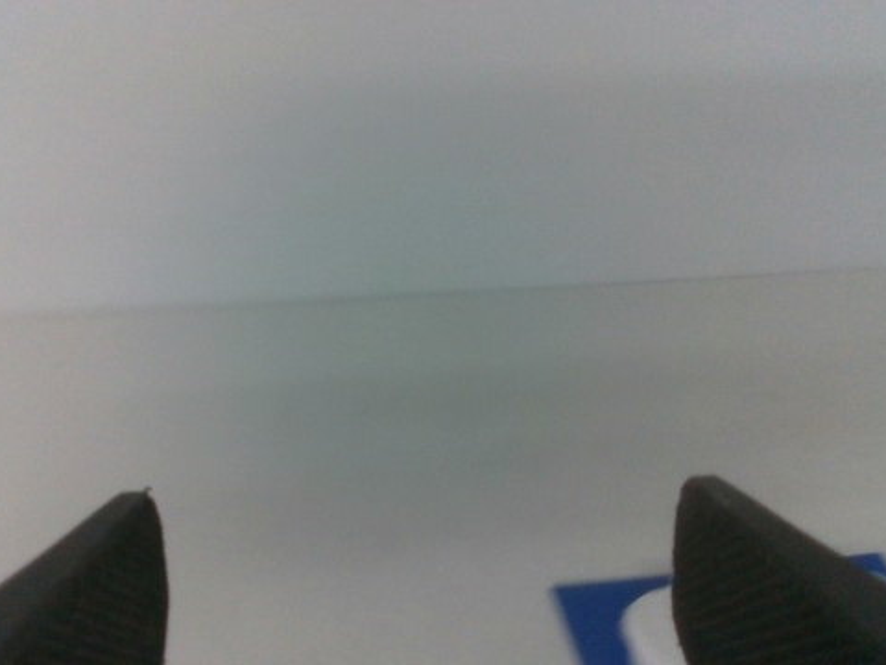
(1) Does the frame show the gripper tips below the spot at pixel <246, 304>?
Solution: Yes.
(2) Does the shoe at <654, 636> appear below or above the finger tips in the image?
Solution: The shoe at <654, 636> appears below the finger tips in the image.
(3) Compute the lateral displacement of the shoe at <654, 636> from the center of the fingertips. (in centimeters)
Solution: Approximately 11.3 cm right.
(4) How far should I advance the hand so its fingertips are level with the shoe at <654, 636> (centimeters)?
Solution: 19.7 cm forward.
